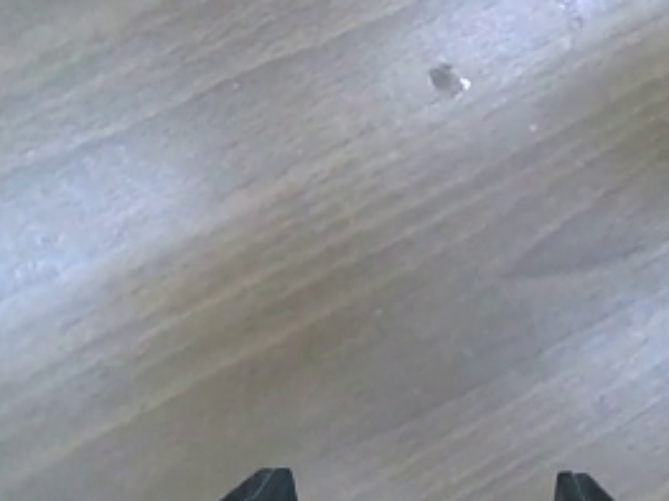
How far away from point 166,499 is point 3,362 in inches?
2.16

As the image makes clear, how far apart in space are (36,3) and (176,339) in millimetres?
91

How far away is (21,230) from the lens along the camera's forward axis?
10.50 inches

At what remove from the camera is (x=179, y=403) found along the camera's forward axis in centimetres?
27.1

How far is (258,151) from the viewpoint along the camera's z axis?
0.902ft

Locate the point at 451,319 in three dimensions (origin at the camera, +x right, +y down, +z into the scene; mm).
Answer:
(33, 20, 282)

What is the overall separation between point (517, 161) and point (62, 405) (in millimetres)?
140

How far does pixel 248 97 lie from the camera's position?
27.4 cm

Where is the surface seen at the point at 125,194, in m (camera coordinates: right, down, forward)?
(-0.053, -0.014, 0.270)

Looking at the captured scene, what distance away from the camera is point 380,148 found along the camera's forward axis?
0.916 ft

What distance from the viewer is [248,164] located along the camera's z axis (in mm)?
274

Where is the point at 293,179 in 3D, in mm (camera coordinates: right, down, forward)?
(-10, -19, 276)

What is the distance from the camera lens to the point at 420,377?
28.0 cm

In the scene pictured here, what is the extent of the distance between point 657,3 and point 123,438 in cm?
19.5

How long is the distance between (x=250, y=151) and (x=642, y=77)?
0.115 metres

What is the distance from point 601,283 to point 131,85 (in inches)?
5.54

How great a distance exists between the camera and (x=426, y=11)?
28.1 cm

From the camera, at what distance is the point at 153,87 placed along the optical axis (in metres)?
0.271
